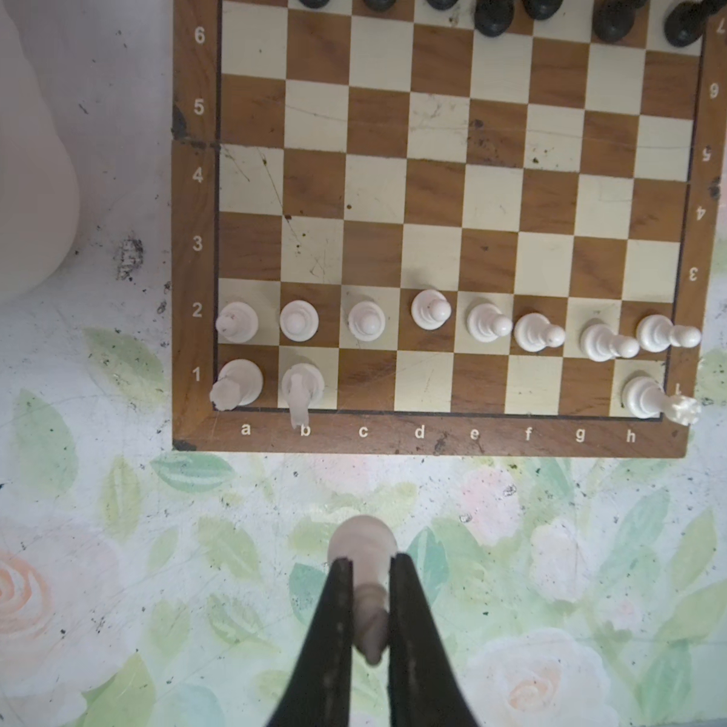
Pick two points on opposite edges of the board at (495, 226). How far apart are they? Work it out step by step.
True size ≈ 23.8 cm
Edge pixels: (172, 222), (714, 229)
Apparent size = sqrt((714 - 172)^2 + (229 - 222)^2) = 542 px
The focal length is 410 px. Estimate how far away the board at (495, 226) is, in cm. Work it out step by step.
Distance from the camera = focal length * true size / apparent size = 410 * 23.8 / 542 = 18.0 cm
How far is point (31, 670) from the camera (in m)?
0.196
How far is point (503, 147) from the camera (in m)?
0.176
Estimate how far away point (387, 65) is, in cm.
16.9
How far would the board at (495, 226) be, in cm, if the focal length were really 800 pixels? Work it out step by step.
Distance from the camera = focal length * true size / apparent size = 800 * 23.8 / 542 = 35.1 cm
